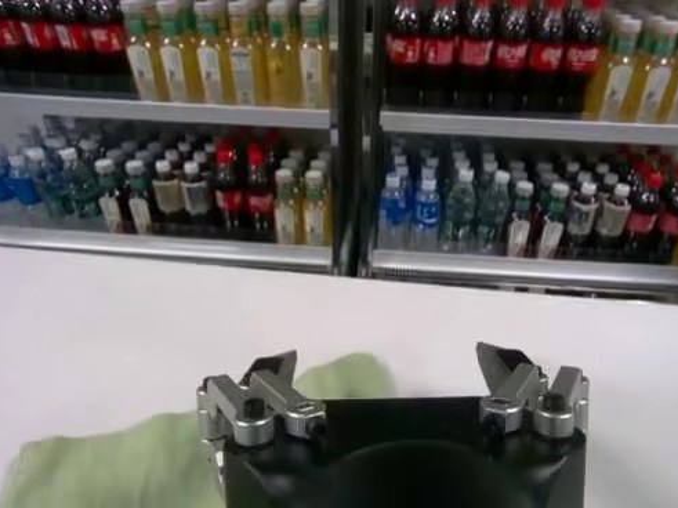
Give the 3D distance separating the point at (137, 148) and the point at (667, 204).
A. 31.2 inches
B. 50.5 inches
B.

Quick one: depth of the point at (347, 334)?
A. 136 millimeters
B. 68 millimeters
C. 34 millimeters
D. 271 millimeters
D.

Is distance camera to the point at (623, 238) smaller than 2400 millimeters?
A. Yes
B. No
A.

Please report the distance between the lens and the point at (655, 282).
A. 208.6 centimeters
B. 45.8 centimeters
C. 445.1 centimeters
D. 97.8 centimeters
D.

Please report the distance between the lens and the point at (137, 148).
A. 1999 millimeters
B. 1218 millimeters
B.

